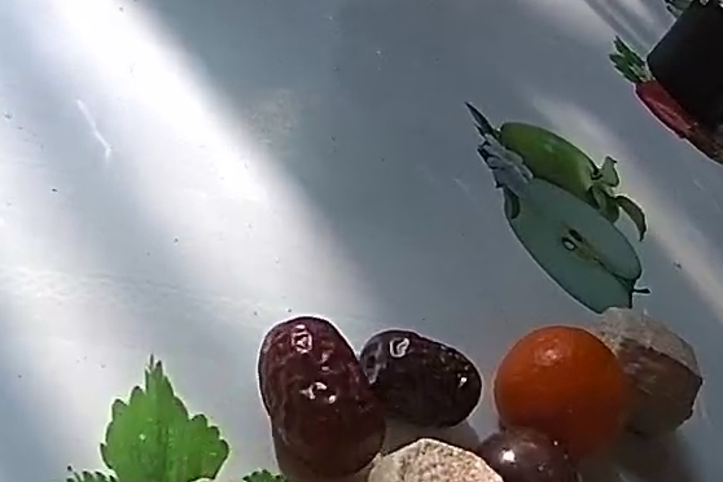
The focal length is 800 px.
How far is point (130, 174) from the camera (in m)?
0.181
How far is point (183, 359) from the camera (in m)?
0.157
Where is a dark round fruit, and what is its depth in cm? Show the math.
Position in the image: (421, 376)
Edges: (402, 420), (434, 341)
Span in the image = √((434 - 402)² + (420 - 341)²) = 85 px
Real span ≈ 1.8 cm
Depth = focal length · real span / span in the image = 800 · 1.8 / 85 = 16.9 cm
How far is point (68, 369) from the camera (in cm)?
14.5
